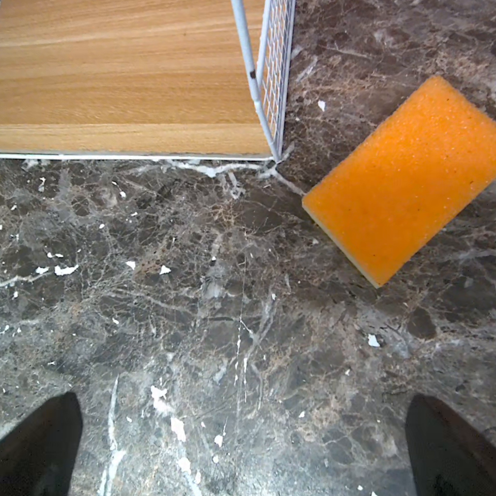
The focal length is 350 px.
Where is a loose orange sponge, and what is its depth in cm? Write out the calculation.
Location: (413, 179)
Edge pixels: (337, 245), (481, 111)
Size in pixels = √((481 − 337)² + (245 − 111)²) = 197 px
Actual size ≈ 11.8 cm
Distance = focal length × actual size ÷ size in pixels = 350 × 11.8 ÷ 197 = 21.0 cm
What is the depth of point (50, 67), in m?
0.31
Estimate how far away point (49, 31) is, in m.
0.32
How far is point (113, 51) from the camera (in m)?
0.30
